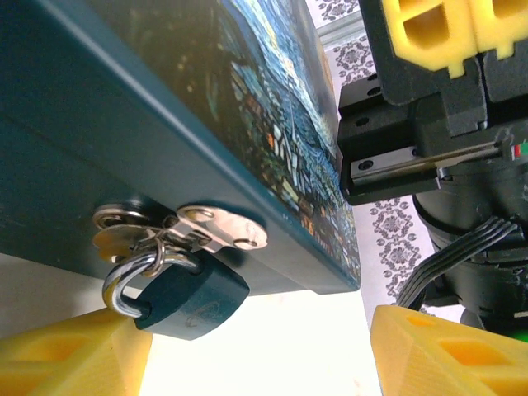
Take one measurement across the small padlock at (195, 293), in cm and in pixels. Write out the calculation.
Physical size ≈ 2.4 cm
Edge pixels: (157, 332), (224, 265)
Size in the image = √((224 - 157)² + (332 - 265)²) = 95 px
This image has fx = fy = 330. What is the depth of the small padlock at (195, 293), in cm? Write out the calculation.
Distance from the camera = focal length × physical size / size in the image = 330 × 2.4 / 95 = 8.3 cm
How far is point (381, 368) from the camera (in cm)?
8.8
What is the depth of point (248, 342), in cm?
18.3
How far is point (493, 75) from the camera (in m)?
0.087
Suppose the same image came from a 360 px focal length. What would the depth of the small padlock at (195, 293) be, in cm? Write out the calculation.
Distance from the camera = focal length × physical size / size in the image = 360 × 2.4 / 95 = 9.1 cm
